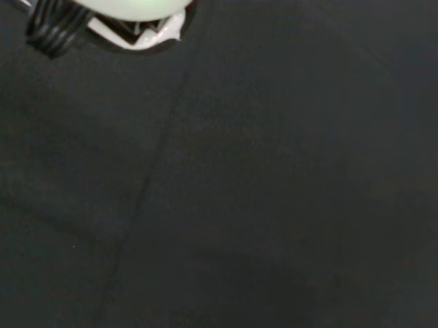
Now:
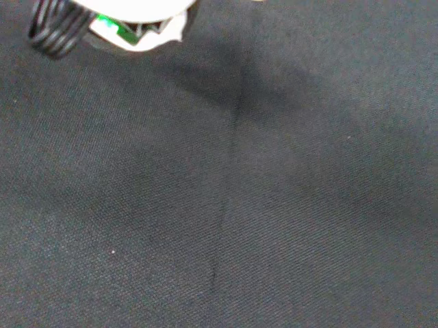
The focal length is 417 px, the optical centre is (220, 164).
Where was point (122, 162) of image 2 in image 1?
[81, 201]
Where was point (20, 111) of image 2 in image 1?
[36, 167]
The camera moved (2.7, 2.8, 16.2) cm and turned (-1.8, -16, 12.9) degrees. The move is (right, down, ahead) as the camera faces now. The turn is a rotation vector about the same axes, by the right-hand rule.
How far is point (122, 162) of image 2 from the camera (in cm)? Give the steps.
Match in image 1: (81, 201)
Lens distortion: small
Without the rotation = (81, 201) rotated by (1.8, 16, -12.9) degrees = (211, 202)
Disparity in x = 211 - 122 = 89 px
Pixels from centre = 211 - 220 = -9 px
Depth = (focal length × move right - pixels from centre × move ahead) / disparity = (417 × 2.7 - (-9) × 16.2) / 89 = (1125.9 - (-145.8)) / 89 = 1271.7 / 89 = 14.3 cm
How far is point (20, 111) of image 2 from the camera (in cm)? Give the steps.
Match in image 1: (36, 167)
Lens distortion: small
Without the rotation = (36, 167) rotated by (1.8, 16, -12.9) degrees = (165, 180)
Disparity in x = 165 - 20 = 145 px
Pixels from centre = 165 - 220 = -55 px
Depth = (focal length × move right - pixels from centre × move ahead) / disparity = (417 × 2.7 - (-55) × 16.2) / 145 = (1125.9 - (-891)) / 145 = 2016.9 / 145 = 13.9 cm
